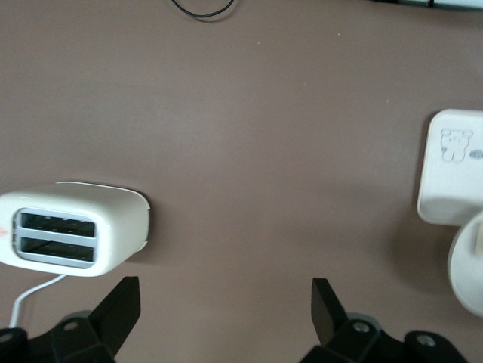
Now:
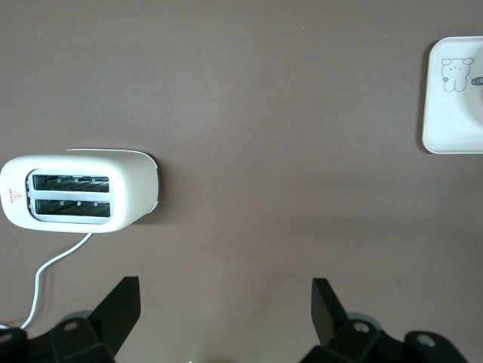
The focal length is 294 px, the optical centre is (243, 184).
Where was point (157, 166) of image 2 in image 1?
[149, 207]
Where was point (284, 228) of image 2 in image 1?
[271, 280]
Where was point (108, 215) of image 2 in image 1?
[91, 259]
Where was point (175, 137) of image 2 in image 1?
[170, 179]
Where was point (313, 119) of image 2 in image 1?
[309, 175]
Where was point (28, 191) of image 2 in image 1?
[14, 228]
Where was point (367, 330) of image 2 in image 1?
on the gripper
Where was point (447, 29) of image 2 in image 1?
[450, 100]
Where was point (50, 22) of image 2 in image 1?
[61, 57]
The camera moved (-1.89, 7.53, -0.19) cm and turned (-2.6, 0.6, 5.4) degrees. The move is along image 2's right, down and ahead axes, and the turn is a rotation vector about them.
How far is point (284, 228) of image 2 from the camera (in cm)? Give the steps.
Match in image 1: (271, 280)
Lens distortion: small
Corrected for the turn = (271, 280) rotated by (2.6, -0.6, -5.4) degrees = (276, 263)
Disparity in y = 263 - 228 = 35 px
Pixels from centre = 263 - 184 = 79 px
Depth = (focal length × move down - pixels from centre × move ahead) / disparity = (294 × 7.53 - 79 × (-0.19)) / 35 = (2213.82 - (-15.01)) / 35 = 2228.83 / 35 = 63.7 cm
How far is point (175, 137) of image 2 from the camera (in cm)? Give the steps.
Match in image 1: (170, 179)
Lens distortion: small
Corrected for the turn = (170, 179) rotated by (2.6, -0.6, -5.4) degrees = (166, 173)
Disparity in y = 173 - 137 = 36 px
Pixels from centre = 173 - 184 = -11 px
Depth = (focal length × move down - pixels from centre × move ahead) / disparity = (294 × 7.53 - (-11) × (-0.19)) / 36 = (2213.82 - 2.09) / 36 = 2211.73 / 36 = 61.4 cm
